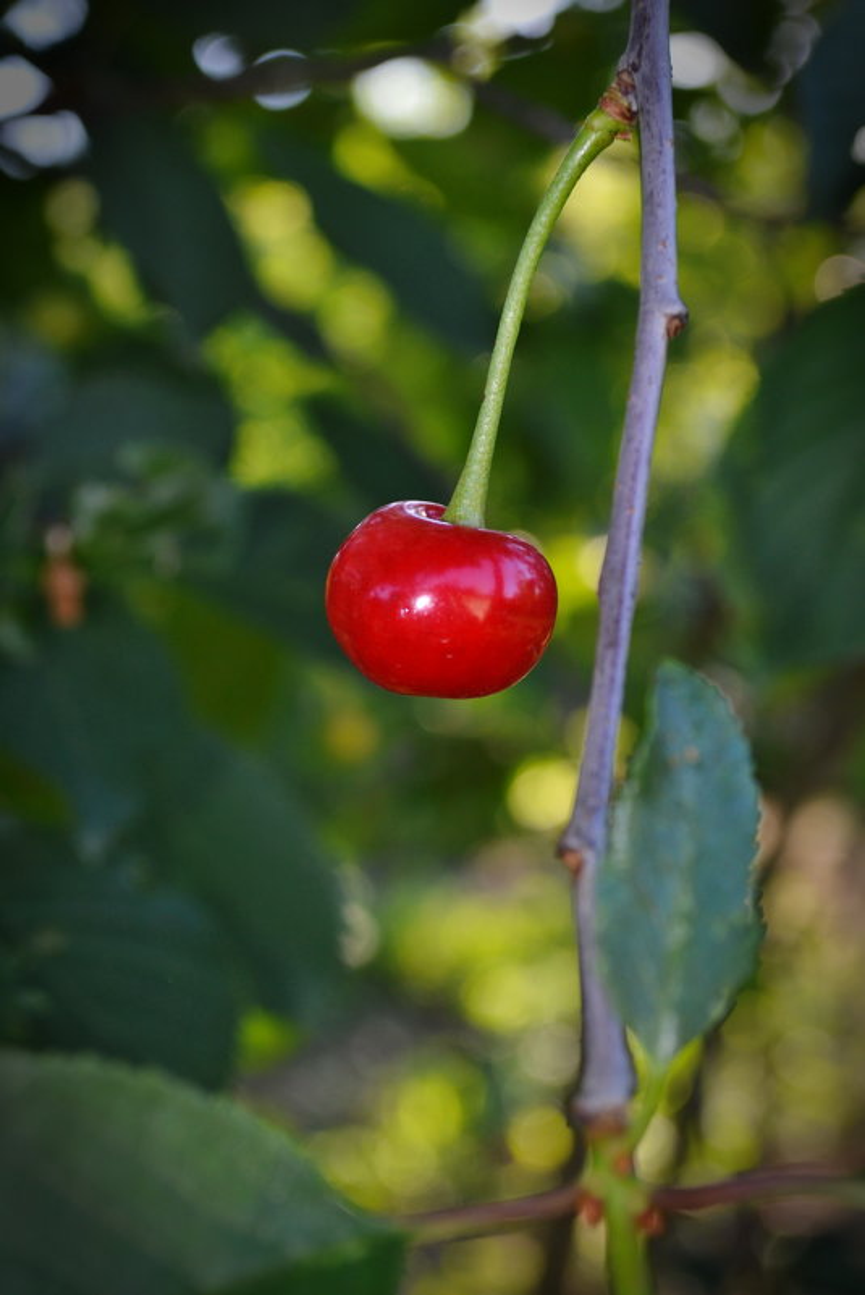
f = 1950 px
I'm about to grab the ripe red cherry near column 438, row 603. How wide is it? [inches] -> About 0.8in.
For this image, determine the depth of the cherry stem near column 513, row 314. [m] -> Looks like 0.157m.
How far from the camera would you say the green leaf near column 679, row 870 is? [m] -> Roughly 0.175m.
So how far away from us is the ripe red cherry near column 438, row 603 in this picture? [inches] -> About 6.7in.
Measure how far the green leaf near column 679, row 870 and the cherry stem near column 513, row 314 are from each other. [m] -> Roughly 0.053m.
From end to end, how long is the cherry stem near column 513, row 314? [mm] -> Approximately 36mm.
